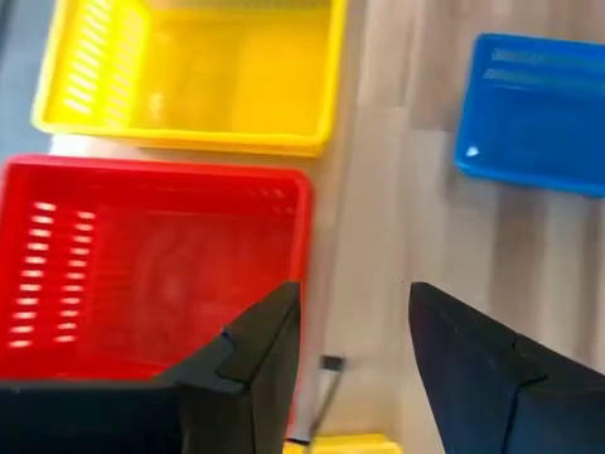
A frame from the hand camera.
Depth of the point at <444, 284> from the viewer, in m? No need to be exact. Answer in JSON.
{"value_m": 0.35}
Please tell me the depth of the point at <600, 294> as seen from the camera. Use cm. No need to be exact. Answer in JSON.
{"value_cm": 33}
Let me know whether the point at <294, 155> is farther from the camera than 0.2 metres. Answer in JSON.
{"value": true}
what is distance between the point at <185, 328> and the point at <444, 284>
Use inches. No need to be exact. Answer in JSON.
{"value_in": 9}
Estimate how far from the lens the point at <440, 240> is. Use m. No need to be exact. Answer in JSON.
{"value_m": 0.36}
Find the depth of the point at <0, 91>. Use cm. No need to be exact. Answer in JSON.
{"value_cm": 128}
